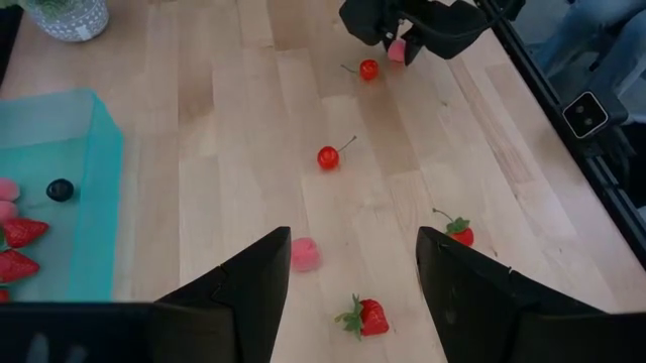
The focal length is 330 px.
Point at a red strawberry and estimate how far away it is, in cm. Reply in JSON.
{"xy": [23, 230], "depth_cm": 33.5}
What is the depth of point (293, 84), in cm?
44.8
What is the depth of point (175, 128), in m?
0.417
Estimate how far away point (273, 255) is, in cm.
8.2
